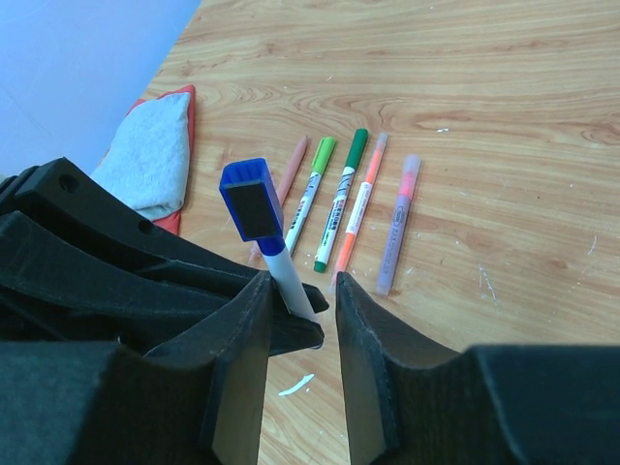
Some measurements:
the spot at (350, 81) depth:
0.406 m
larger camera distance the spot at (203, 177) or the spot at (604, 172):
the spot at (203, 177)
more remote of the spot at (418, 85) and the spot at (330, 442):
the spot at (418, 85)
